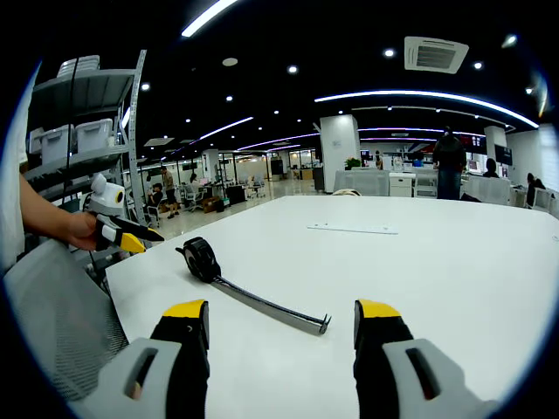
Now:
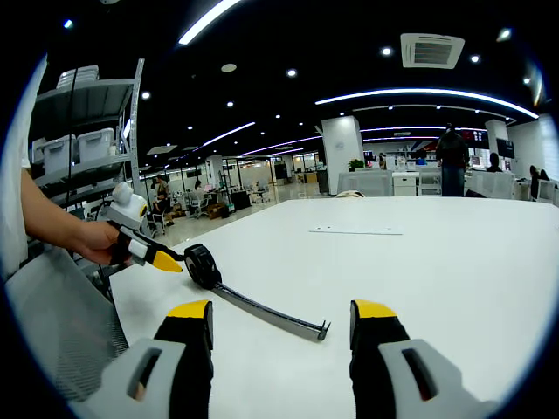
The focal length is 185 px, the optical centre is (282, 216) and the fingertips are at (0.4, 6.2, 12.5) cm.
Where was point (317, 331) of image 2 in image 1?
[318, 324]
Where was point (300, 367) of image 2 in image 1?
[302, 360]
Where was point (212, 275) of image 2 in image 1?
[212, 268]
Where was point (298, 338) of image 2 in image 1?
[298, 331]
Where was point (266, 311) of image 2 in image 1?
[267, 304]
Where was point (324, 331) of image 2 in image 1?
[325, 324]
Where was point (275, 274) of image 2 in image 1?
[274, 268]
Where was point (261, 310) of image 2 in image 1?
[262, 303]
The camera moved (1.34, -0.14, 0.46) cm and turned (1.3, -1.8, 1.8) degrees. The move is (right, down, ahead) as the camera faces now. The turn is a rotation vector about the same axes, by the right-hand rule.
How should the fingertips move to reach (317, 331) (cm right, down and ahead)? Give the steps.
In image 1: (318, 324)
Lens distortion: too large to triangulate
Estimated depth ~ 19.8 cm
Right of the camera ~ 4.4 cm
Down from the camera ~ 14.5 cm
From the fingertips = (right, down, depth) - fingertips = (4.4, 14.5, 19.8) - (0.4, 6.2, 12.5) = (4.0, 8.3, 7.3) cm
Between the fingers? no
